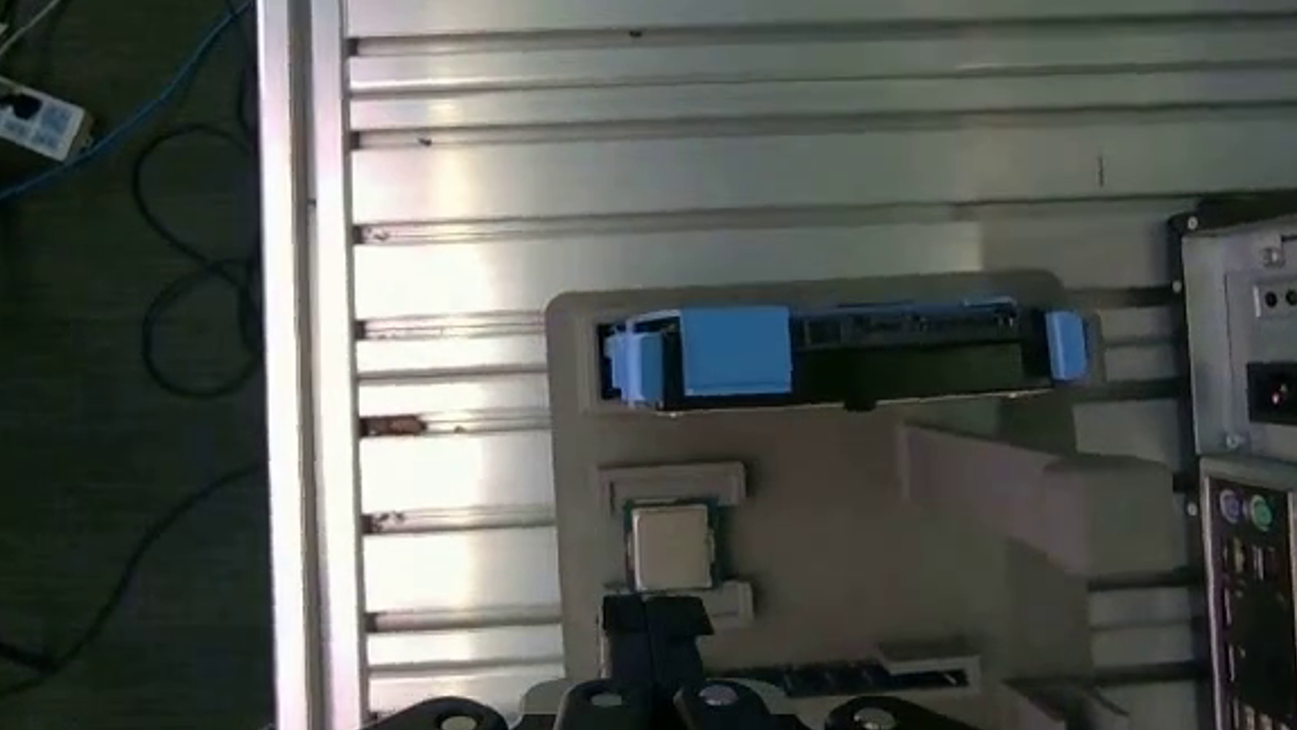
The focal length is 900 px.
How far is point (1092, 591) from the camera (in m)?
0.375
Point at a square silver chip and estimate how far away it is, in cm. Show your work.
Location: (672, 539)
Opposite edges: (628, 549), (712, 545)
Span in pixels = √((712 - 628)² + (549 - 545)²) = 84 px
Real span ≈ 3.3 cm
Depth = focal length · real span / span in pixels = 900 · 3.3 / 84 = 35.4 cm
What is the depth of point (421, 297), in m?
0.375
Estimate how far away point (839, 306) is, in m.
0.367
